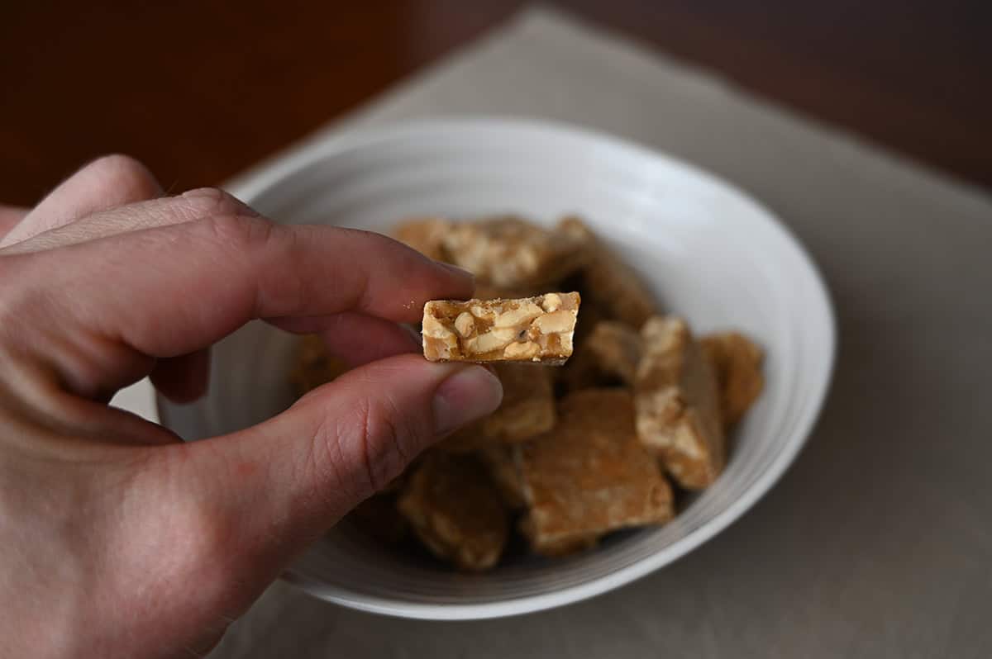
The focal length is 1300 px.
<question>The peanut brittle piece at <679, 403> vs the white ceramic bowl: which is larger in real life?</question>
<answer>The white ceramic bowl</answer>
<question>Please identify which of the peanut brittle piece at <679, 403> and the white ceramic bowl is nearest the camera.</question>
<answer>The peanut brittle piece</answer>
